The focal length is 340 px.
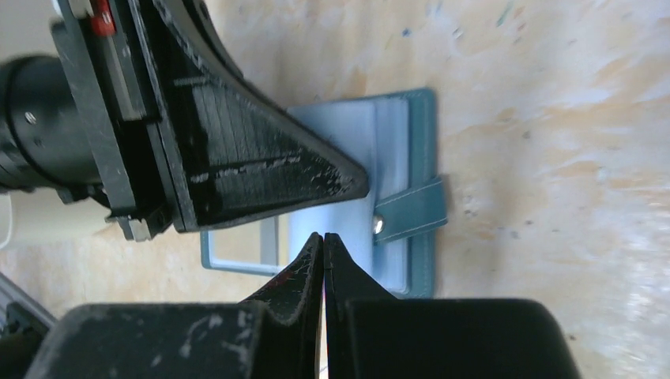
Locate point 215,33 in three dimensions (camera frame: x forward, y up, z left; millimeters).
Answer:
(164, 77, 58)

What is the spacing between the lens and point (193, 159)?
14.3 centimetres

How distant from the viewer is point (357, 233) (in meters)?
0.185

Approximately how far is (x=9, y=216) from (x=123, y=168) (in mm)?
215

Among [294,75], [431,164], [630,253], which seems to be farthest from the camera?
[294,75]

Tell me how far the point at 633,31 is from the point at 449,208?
0.095 m

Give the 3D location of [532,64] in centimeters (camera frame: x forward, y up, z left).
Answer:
(14.2, 5.4, -8.3)

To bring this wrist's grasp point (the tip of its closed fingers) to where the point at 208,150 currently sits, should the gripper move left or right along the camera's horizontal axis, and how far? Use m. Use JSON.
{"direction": "left", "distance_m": 0.051}

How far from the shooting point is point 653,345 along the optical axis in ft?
0.413

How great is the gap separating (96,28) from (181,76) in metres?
0.030

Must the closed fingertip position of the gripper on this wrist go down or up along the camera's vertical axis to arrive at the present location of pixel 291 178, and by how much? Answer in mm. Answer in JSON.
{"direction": "up", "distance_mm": 27}

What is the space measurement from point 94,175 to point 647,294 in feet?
0.742

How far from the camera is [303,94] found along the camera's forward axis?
0.673 ft

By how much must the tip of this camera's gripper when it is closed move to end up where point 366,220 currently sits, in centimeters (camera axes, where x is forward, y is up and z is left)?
(3.3, 0.5, -2.0)

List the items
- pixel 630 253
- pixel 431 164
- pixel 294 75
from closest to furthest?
pixel 630 253, pixel 431 164, pixel 294 75

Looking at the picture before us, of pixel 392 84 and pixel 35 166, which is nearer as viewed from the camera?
pixel 35 166

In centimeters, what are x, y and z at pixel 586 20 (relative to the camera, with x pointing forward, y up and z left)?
(13.2, 6.7, -9.8)

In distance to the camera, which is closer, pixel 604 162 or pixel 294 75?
pixel 604 162

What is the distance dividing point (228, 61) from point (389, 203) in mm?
103

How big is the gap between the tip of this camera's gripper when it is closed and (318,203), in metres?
0.020

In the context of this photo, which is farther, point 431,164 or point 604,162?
point 431,164

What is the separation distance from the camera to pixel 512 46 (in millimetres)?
146

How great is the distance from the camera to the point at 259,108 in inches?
5.57

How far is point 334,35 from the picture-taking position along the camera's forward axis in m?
0.192

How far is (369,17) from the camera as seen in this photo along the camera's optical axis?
180 mm

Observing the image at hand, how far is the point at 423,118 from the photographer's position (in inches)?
6.51

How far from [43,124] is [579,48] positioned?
8.32 inches
